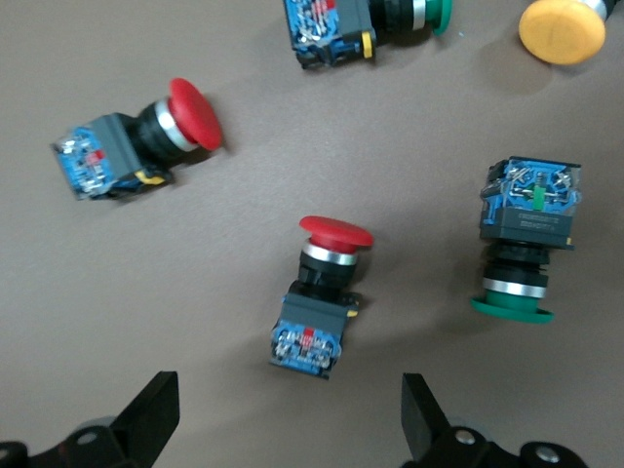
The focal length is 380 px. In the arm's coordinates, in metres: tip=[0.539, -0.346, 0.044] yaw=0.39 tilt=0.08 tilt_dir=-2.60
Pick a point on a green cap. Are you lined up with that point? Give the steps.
Green cap: at (499, 304)
Where the gripper would land: (299, 354)
Error right in the image ≈ 0.100 m
Error up in the image ≈ 0.026 m
Image right, in the arm's axes = (cos(yaw), sin(yaw)) = (cos(0.39), sin(0.39)) = (0.925, 0.380)
Image up, in the arm's axes = (-sin(yaw), cos(yaw)) = (-0.380, 0.925)
Move = error right × image right + error up × image up = 0.100 × (0.925, 0.380) + 0.026 × (-0.380, 0.925) = (0.083, 0.062) m
Target = tip + move = (0.539, -0.346) + (0.083, 0.062) = (0.622, -0.284) m
Length of the move = √(0.083² + 0.062²) = 0.104 m
Lined up (within 0.02 m)? 0.104 ≥ 0.02, so no
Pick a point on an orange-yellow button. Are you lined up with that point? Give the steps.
Orange-yellow button: at (562, 31)
Where the gripper would land: (299, 354)
Error right in the image ≈ 0.125 m
Error up in the image ≈ 0.154 m
Image right, in the arm's axes = (cos(yaw), sin(yaw)) = (cos(0.39), sin(0.39)) = (0.925, 0.380)
Image up, in the arm's axes = (-sin(yaw), cos(yaw)) = (-0.380, 0.925)
Move = error right × image right + error up × image up = 0.125 × (0.925, 0.380) + 0.154 × (-0.380, 0.925) = (0.057, 0.190) m
Target = tip + move = (0.539, -0.346) + (0.057, 0.190) = (0.596, -0.156) m
Length of the move = √(0.057² + 0.190²) = 0.198 m
Lined up (within 0.02 m)? 0.198 ≥ 0.02, so no
